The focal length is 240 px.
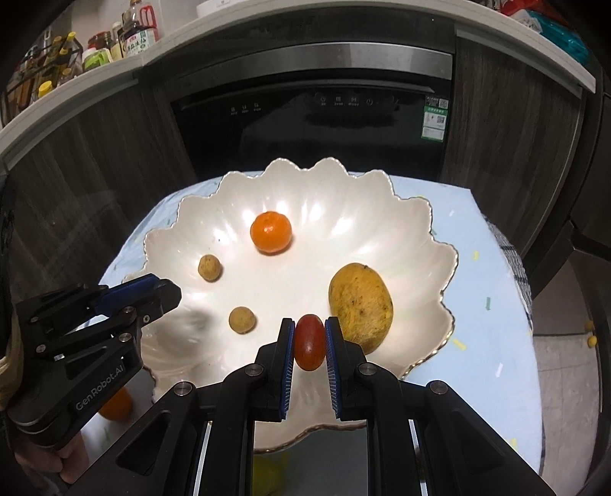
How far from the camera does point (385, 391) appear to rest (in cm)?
6.1

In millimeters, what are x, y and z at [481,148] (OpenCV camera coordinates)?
(325, -216, 315)

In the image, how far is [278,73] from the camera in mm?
316

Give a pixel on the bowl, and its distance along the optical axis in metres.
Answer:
(343,206), 0.254 metres

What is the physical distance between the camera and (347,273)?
0.183 m

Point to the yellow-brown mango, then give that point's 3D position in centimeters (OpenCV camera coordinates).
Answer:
(361, 307), at (3.7, 3.2, 16.3)

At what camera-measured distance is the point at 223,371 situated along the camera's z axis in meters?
0.169

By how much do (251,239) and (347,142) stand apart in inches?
11.08

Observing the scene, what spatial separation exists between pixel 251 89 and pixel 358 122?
21.3 cm

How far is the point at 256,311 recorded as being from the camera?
21.0 cm

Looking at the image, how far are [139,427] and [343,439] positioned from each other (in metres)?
0.146

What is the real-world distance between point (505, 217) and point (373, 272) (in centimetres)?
47.4

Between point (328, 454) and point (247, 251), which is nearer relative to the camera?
point (328, 454)

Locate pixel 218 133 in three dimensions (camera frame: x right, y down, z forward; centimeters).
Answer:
(-20.3, -28.9, 44.0)

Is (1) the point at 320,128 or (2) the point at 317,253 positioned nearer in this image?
(2) the point at 317,253

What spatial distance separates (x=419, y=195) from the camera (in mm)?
302

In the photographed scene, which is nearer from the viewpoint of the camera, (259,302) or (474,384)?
(474,384)

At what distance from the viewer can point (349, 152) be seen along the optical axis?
419 mm

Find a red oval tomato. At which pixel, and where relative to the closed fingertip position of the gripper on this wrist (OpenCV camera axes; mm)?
[309, 342], offset (-1, -1, -27)

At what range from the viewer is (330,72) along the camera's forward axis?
0.300 m

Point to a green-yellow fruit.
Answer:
[267,473]
